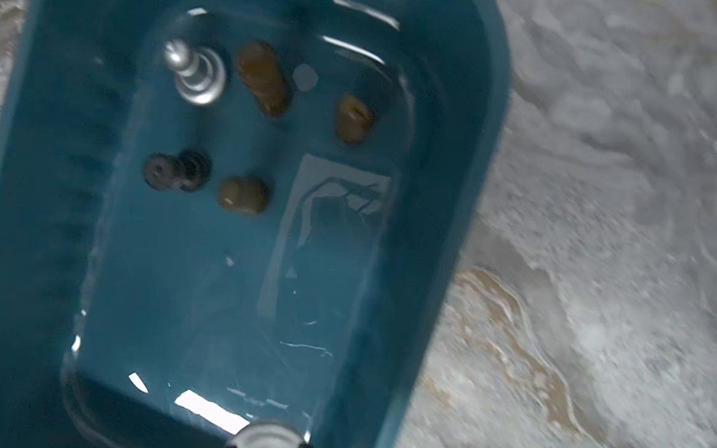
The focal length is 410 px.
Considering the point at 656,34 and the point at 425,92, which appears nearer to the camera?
the point at 425,92

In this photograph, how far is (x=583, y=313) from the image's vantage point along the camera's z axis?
211 mm

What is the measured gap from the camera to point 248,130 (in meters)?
0.19

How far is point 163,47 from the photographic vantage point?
18.7 cm

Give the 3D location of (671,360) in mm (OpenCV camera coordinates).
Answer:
(134, 57, 214)

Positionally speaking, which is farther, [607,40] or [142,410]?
[607,40]

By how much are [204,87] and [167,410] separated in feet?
0.49

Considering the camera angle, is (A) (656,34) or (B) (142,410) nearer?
(B) (142,410)

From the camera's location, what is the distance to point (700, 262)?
21.5 centimetres

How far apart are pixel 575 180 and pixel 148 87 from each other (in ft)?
0.67

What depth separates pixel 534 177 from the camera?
0.21 m

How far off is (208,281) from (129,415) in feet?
0.26

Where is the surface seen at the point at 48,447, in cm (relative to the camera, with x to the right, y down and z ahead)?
(-14.6, 9.9, 16.5)

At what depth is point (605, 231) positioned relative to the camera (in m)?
0.21

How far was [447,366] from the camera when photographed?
0.20 metres

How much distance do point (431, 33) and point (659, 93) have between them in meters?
0.11

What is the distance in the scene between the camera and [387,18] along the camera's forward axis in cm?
17.1

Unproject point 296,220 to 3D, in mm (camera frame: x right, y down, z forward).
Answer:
(-31, -2, 195)

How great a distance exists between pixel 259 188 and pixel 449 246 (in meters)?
0.09

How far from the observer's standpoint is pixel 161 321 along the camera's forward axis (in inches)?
7.46

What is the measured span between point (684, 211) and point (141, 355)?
0.847 feet
